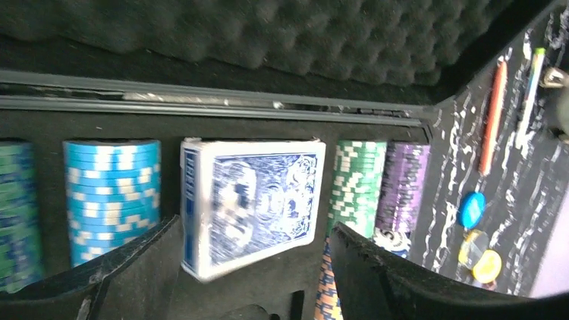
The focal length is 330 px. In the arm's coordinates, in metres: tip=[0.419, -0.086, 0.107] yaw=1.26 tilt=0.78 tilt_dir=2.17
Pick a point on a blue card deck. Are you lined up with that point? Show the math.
Blue card deck: pixel (249, 180)
Going straight down, the gripper lands at: (224, 204)
Offset right in the picture ≈ 0.015 m
Offset up in the picture ≈ 0.011 m
Picture right, in the arm's axes = (cos(yaw), sin(yaw)) = (cos(1.26), sin(1.26)) = (0.306, 0.952)
Picture up, in the arm's axes = (-sin(yaw), cos(yaw)) = (-0.952, 0.306)
Move = offset right · picture right + offset up · picture up = 0.015 · (0.306, 0.952) + 0.011 · (-0.952, 0.306) = (-0.006, 0.018) m
Goal = tip + move = (0.419, -0.086) + (-0.006, 0.018) = (0.413, -0.068) m
Distance to move = √((-0.006)² + 0.018²) = 0.019 m
Lined up (within 0.02 m)? 0.019 < 0.02, so yes
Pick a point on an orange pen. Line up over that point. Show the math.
Orange pen: pixel (502, 70)
Going straight down, the gripper lands at: (224, 204)
Offset right in the picture ≈ 0.384 m
Offset up in the picture ≈ 0.081 m
Picture right, in the arm's axes = (cos(yaw), sin(yaw)) = (cos(1.26), sin(1.26)) = (0.306, 0.952)
Picture up, in the arm's axes = (-sin(yaw), cos(yaw)) = (-0.952, 0.306)
Move = offset right · picture right + offset up · picture up = 0.384 · (0.306, 0.952) + 0.081 · (-0.952, 0.306) = (0.040, 0.390) m
Goal = tip + move = (0.419, -0.086) + (0.040, 0.390) = (0.459, 0.304) m
Distance to move = √(0.040² + 0.390²) = 0.392 m
Lined up to begin with (within 0.02 m)? 0.392 ≥ 0.02, so no
